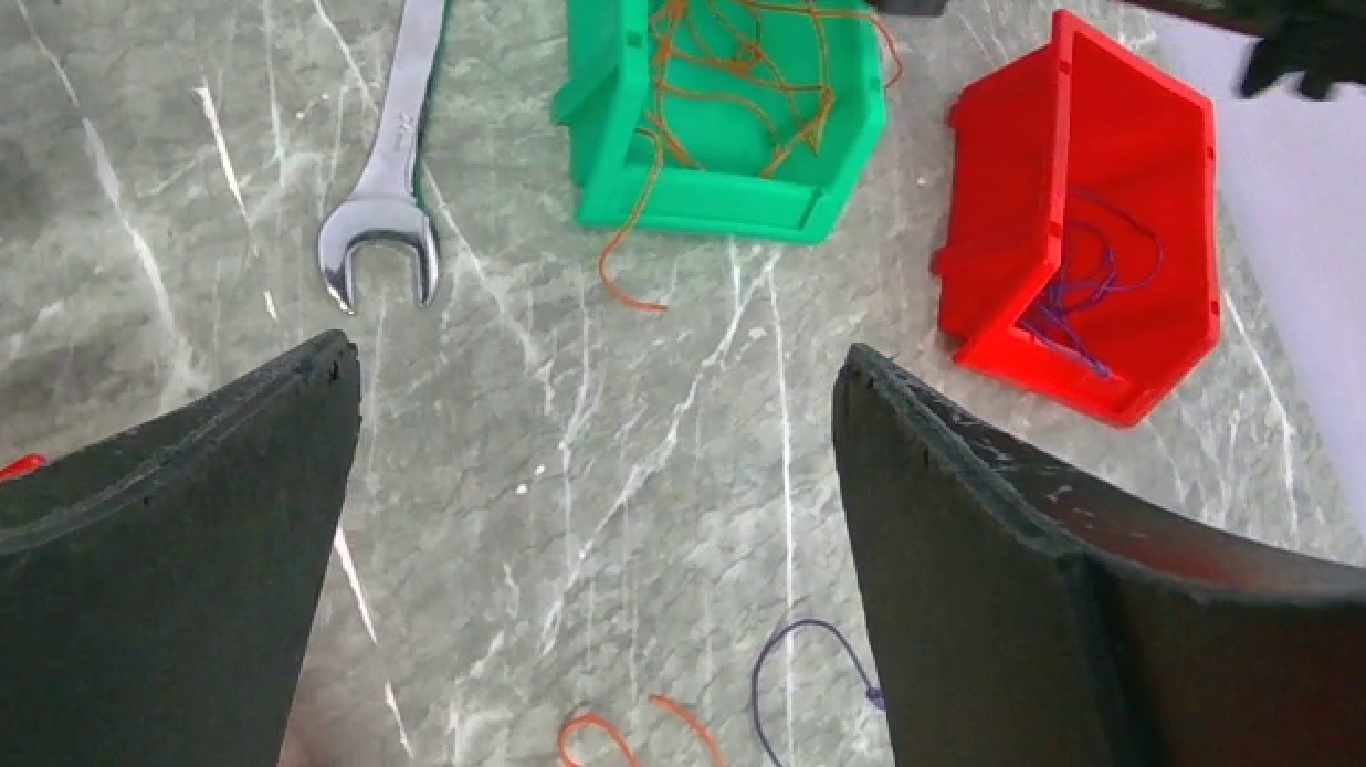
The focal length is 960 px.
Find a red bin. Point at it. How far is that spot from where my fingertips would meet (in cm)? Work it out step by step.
Where the fingertips would meet: pixel (597, 357), depth: about 14.9 cm
Red bin: pixel (1039, 122), depth: about 46.3 cm
Forward = object depth - fingertip depth = 46.3 - 14.9 = 31.4 cm
Right of the fingertips: about 20.3 cm
Down from the fingertips: about -7.7 cm
Total distance = sqrt(forward^2 + right^2 + down^2) = sqrt(31.4^2 + 20.3^2 + (-7.7)^2) = 38.2 cm
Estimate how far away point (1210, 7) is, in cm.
25.5
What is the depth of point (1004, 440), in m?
0.101
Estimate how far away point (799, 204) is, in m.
0.414
